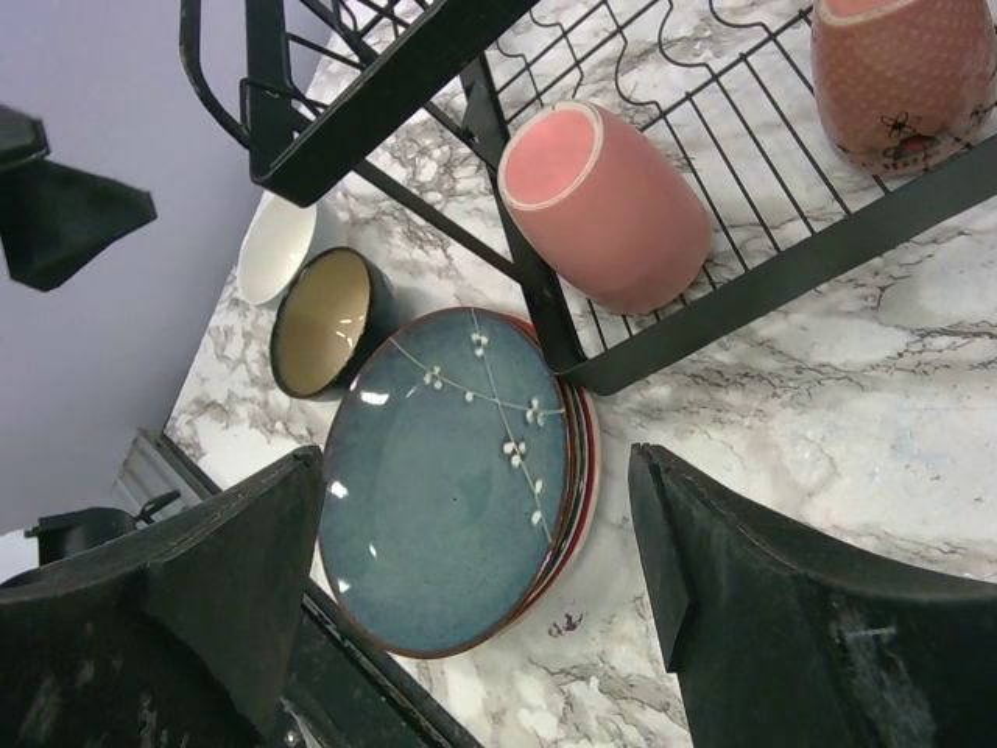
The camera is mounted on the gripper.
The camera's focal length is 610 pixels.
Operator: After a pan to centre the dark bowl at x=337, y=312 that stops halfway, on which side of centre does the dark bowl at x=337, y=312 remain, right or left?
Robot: left
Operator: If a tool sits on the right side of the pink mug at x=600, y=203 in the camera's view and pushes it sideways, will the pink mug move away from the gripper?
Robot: no
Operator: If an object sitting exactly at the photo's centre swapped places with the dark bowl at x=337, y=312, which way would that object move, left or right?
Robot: left
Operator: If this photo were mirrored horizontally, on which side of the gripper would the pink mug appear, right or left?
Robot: left
